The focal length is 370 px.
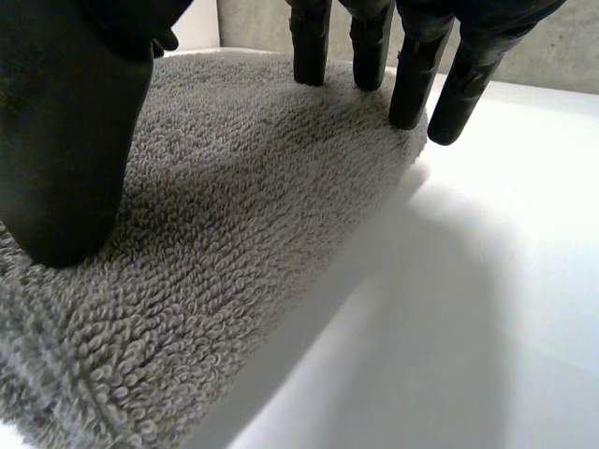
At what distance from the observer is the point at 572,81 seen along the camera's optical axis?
508 millimetres

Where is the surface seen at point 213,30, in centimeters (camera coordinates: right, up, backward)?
(-19.1, 44.5, -85.3)

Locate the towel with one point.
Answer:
[254, 215]

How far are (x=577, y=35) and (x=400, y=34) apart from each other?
0.251m

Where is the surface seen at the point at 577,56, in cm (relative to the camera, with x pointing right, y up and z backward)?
(38.1, 22.4, -49.6)

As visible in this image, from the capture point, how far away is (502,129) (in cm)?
36.3

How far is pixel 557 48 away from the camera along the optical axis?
19.87 inches

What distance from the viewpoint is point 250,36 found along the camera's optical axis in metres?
0.831

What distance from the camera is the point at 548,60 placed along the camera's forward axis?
20.27 inches

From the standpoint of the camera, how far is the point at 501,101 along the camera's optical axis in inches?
18.36

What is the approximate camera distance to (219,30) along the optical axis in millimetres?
868

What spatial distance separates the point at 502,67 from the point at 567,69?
0.272 ft

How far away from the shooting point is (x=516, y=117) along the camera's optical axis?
0.405m
